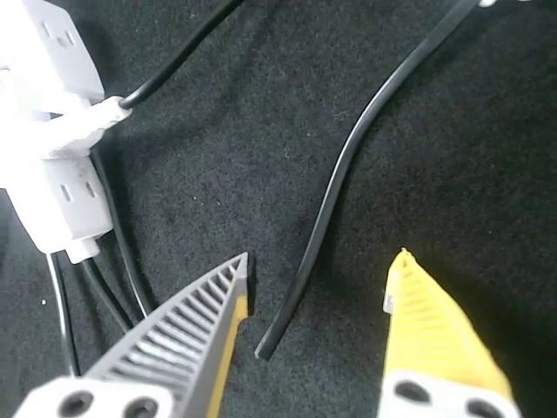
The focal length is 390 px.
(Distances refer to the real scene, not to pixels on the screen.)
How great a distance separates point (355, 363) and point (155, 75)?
12.2cm

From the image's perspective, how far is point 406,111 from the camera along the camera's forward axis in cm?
13.0

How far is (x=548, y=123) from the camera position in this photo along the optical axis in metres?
0.115

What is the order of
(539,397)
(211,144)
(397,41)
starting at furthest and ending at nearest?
(211,144) → (397,41) → (539,397)

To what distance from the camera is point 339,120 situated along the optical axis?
139 mm

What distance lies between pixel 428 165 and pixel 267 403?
0.099 meters

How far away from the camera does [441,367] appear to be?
0.073 meters

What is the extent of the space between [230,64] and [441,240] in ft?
0.333

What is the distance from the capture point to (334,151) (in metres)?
0.139

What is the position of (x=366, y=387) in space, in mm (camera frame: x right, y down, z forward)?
(32, 60, 130)

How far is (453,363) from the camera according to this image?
74mm

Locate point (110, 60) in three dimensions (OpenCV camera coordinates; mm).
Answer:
(-71, -64, 179)

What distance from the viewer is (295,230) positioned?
142 mm

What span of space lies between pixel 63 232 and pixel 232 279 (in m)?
0.077

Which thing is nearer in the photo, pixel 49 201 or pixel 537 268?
pixel 537 268

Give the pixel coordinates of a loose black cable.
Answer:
[325,218]

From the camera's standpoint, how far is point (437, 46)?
12.6cm

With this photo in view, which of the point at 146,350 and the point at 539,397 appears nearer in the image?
the point at 146,350
